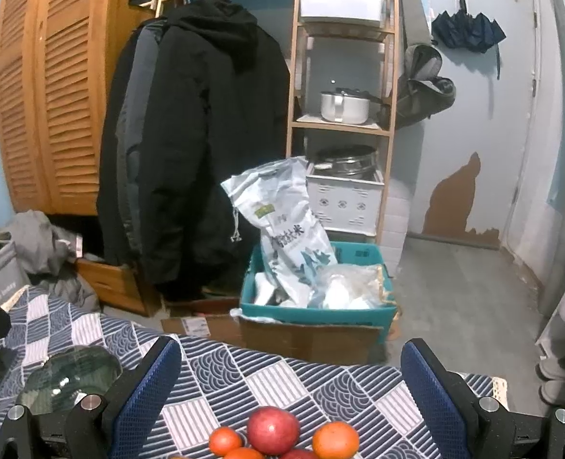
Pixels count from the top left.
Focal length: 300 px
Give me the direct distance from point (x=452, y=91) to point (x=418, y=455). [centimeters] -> 84.8 centimeters
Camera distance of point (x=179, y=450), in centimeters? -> 31.3 centimeters
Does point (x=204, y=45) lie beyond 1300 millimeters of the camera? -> no
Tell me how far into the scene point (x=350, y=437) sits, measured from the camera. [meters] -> 0.306 meters
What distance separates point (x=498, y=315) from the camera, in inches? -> 41.3 inches
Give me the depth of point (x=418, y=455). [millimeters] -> 302 millimeters
